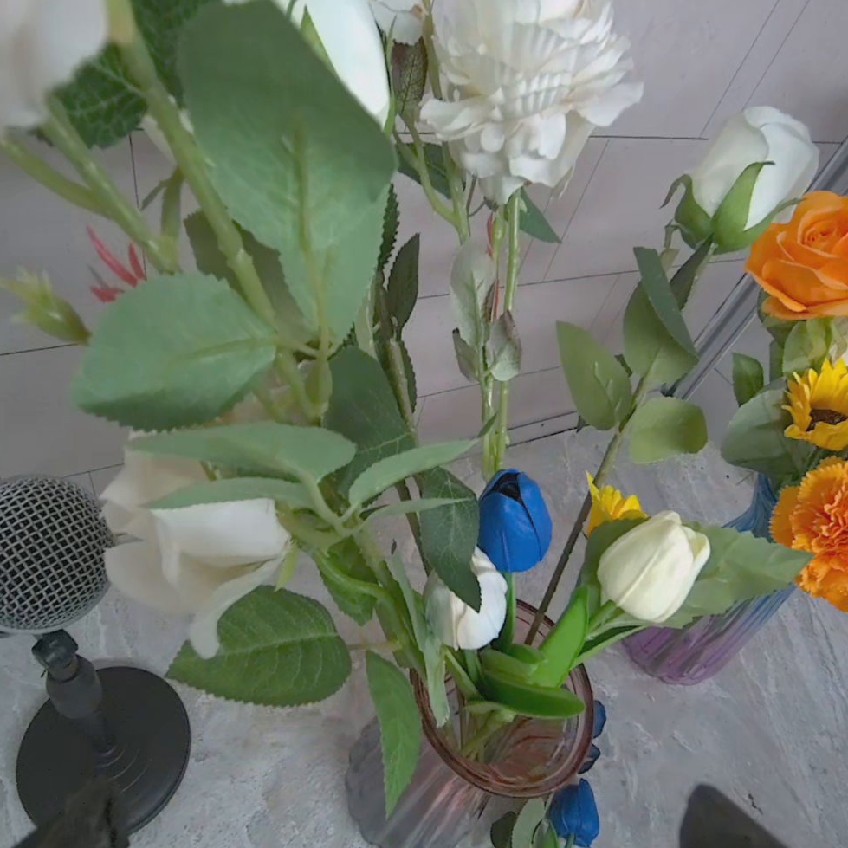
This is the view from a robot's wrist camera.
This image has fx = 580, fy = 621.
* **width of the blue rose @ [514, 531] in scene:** 29 mm
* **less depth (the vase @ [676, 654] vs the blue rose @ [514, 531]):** the blue rose
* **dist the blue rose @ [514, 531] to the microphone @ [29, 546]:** 171 mm
